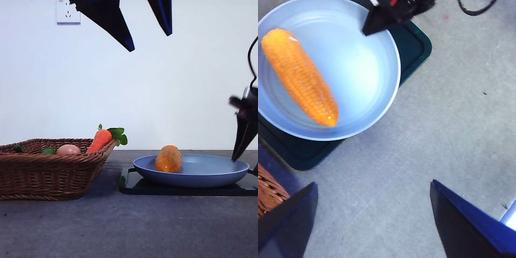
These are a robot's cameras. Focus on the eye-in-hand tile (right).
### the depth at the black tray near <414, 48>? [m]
0.378

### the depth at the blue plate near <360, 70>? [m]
0.357

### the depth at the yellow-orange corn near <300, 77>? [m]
0.291

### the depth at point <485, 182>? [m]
0.354

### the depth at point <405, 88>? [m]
0.365

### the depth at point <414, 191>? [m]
0.335

